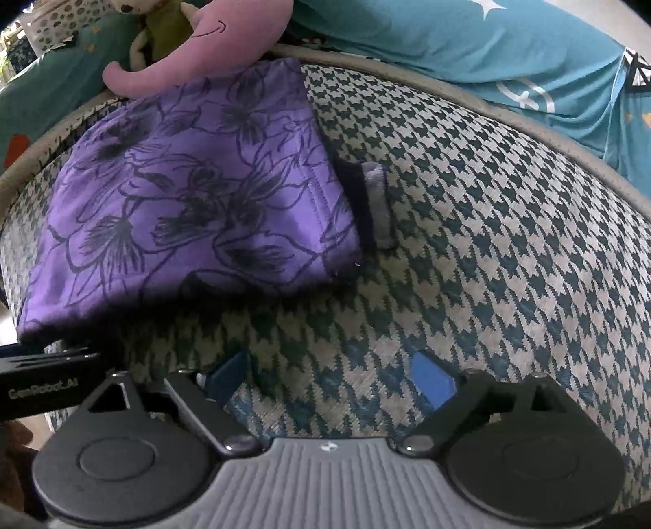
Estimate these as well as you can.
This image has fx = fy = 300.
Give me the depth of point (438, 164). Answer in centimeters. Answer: 22.3 centimeters.
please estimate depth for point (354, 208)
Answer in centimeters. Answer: 17.8 centimeters.
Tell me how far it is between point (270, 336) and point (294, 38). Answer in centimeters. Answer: 46.3 centimeters.
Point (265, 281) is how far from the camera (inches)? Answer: 5.9 inches.
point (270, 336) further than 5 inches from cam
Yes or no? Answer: Yes.
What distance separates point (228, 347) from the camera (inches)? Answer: 6.3 inches.
